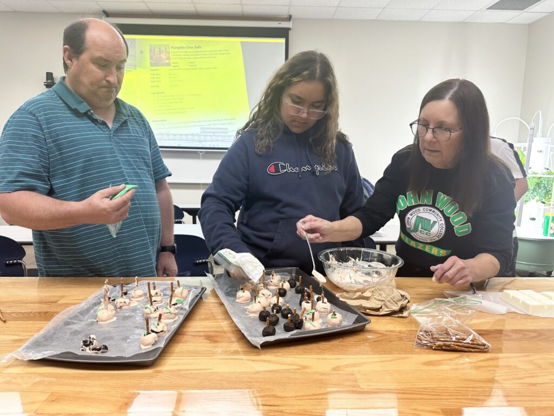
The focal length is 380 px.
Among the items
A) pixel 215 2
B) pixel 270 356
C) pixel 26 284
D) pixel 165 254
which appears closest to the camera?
pixel 270 356

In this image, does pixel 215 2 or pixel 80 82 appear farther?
pixel 215 2

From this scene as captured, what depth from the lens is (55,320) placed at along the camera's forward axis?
1030 millimetres

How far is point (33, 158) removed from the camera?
4.34 feet

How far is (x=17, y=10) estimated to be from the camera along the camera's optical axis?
459cm

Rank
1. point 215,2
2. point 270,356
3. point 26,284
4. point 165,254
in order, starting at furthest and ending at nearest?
point 215,2 → point 165,254 → point 26,284 → point 270,356

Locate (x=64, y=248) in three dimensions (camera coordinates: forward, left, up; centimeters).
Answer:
(148, 83, -16)

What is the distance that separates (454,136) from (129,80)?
445 centimetres

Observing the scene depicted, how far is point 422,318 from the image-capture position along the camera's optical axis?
113cm

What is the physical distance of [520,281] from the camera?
152cm

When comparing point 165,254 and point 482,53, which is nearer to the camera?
point 165,254

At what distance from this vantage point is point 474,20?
188 inches

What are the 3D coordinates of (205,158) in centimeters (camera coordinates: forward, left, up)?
(502, 95, 65)

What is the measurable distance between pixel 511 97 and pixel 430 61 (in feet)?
4.08

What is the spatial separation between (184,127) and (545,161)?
160 inches

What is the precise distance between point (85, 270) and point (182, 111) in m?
3.70

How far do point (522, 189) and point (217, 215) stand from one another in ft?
7.39

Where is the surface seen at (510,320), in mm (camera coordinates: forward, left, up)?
(1158, -714, -345)

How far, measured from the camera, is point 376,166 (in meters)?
5.25

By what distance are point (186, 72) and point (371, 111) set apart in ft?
8.12

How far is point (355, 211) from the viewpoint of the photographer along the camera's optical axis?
173 centimetres

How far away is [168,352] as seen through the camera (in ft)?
3.10
